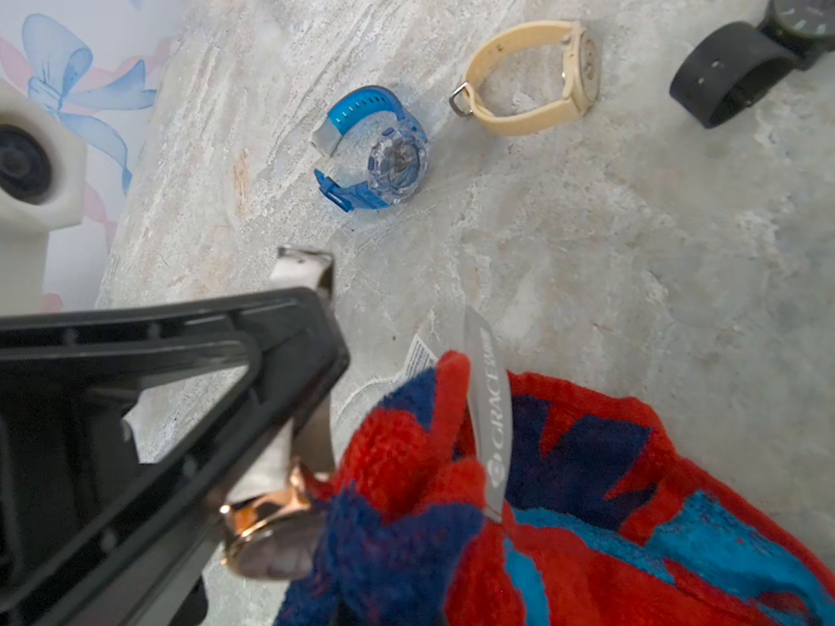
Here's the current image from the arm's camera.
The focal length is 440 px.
<question>If the blue watch near x=397, y=157 should be pushed away from the beige watch near x=538, y=33, do the fingers go on its left or right side in the camera image?</question>
<answer>Right.</answer>
<question>Using top-left origin pixel coordinates, which of the blue watch near x=397, y=157 or the beige watch near x=538, y=33 has the maximum vertical coordinate?</question>
<answer>The blue watch.</answer>
<question>If you packed items into a bag while scanning the picture left to right, would the blue watch near x=397, y=157 go in after the beige watch near x=538, y=33?</question>
<answer>No.</answer>
